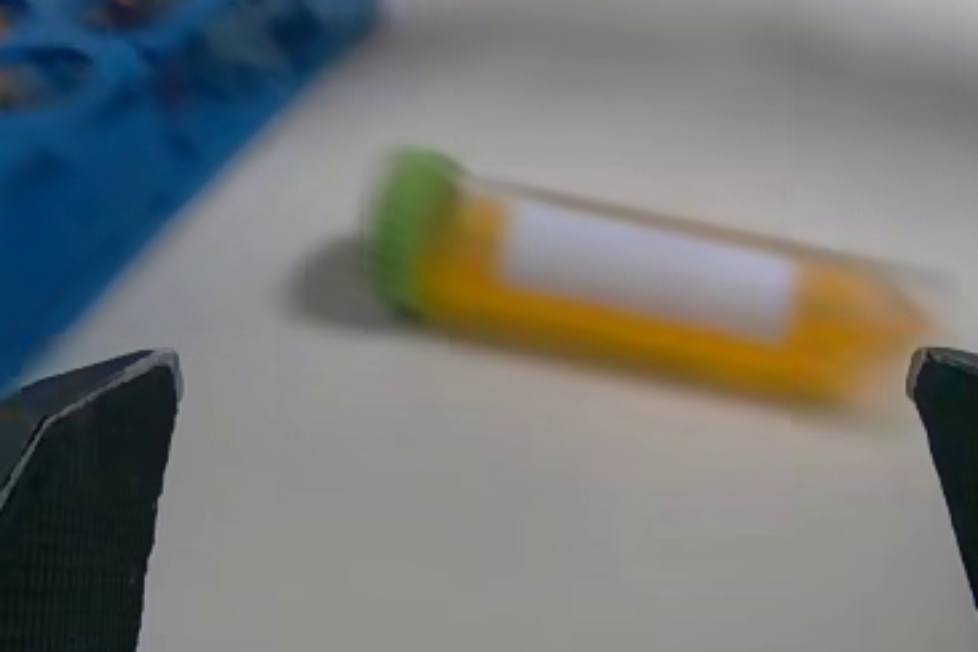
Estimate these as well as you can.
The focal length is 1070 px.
Measured from the camera's view, what's the offset of the green cap @ (423,183) from the yellow tube @ (522,265) in left/right, up/down and forward/back? Round it.

left 2 cm, up 2 cm, forward 1 cm

Would the robot find the yellow tube narrow enough for its fingers, which open to 4.6 cm?
[A] Yes
[B] No

A

